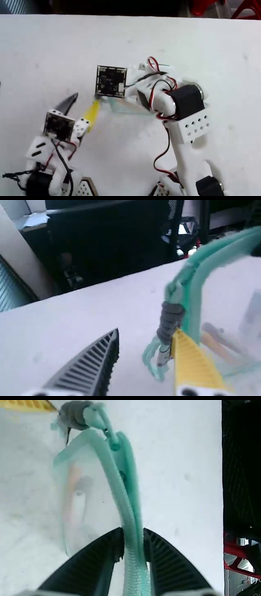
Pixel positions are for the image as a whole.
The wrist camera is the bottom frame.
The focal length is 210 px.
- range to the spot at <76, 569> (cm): 10
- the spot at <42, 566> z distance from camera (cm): 28
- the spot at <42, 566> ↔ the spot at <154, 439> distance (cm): 24
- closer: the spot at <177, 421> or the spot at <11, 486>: spot at <11, 486>
